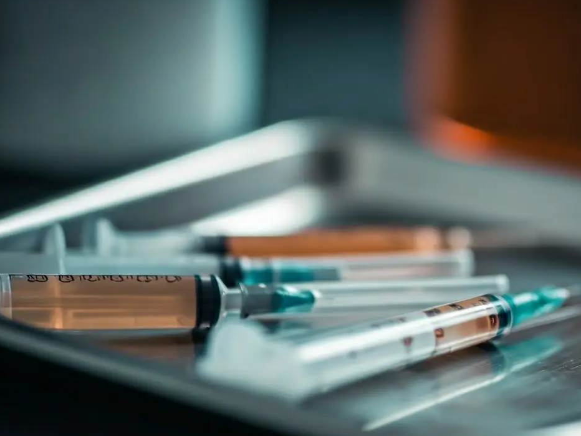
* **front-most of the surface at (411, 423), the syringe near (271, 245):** surface at (411, 423)
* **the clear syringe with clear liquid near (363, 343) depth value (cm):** 26.5
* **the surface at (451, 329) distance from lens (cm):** 28.4
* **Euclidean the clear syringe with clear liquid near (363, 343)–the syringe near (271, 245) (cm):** 11.0
